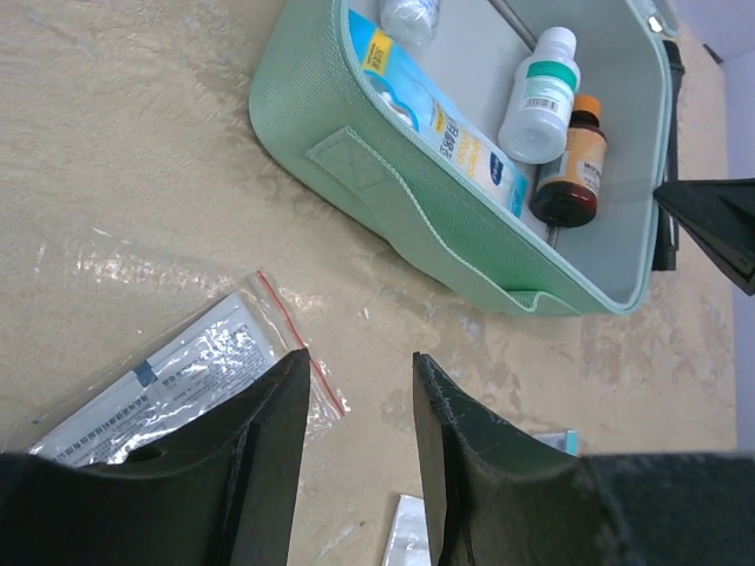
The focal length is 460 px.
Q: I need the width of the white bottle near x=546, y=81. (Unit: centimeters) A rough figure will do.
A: 5 centimeters
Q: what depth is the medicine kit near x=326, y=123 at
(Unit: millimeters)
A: 188 millimeters
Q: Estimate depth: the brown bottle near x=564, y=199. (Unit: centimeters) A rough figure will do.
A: 32 centimeters
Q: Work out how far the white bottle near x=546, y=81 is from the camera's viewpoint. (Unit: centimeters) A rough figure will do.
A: 32 centimeters
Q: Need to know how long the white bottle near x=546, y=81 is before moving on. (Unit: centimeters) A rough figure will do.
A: 10 centimeters
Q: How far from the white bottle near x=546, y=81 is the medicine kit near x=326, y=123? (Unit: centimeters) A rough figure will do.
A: 21 centimeters
